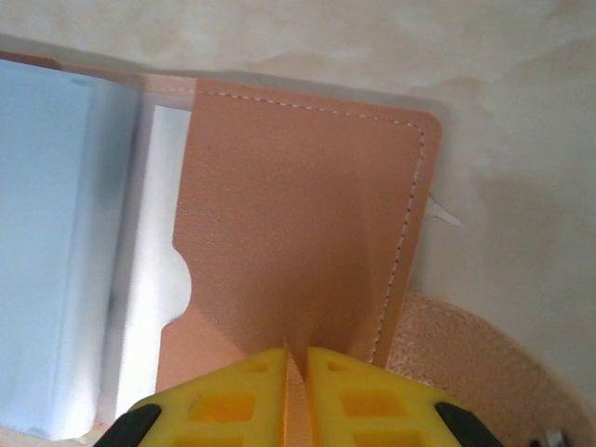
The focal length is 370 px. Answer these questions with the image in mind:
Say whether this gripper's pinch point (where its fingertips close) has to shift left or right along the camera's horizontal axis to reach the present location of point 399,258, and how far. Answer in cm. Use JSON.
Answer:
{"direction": "right", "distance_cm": 2.3}

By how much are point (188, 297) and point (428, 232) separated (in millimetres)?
63

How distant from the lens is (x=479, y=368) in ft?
0.285

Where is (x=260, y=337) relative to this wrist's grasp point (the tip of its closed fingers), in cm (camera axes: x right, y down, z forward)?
(-1.0, -0.7, 0.0)

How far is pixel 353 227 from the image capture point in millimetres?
87

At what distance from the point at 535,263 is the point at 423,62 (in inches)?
2.11

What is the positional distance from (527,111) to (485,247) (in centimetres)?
3.2

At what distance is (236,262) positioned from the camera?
0.303 feet

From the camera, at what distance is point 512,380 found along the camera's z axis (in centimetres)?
8.6

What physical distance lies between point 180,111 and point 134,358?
6.8cm

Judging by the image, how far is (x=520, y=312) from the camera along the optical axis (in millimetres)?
86

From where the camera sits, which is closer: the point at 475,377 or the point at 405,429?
the point at 405,429

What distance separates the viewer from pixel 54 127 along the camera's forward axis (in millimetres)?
90

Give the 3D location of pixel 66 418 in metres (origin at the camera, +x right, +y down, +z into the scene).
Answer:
(-0.063, 0.052, 0.098)

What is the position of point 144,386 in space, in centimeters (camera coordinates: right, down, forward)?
(-4.3, 4.4, 10.1)

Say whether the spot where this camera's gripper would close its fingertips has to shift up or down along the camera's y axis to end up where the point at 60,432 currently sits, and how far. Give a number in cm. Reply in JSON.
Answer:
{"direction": "down", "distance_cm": 2.0}

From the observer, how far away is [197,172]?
9.3 cm

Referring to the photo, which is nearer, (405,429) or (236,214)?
(405,429)

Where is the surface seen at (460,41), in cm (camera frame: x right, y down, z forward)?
(3.7, -4.3, 8.3)

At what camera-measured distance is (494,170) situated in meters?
0.084

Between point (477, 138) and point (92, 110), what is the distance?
9.2 cm

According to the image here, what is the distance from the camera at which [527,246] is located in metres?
0.084

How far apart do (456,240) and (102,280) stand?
0.091 metres

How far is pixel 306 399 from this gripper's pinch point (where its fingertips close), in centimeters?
0.8

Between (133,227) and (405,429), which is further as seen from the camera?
(133,227)
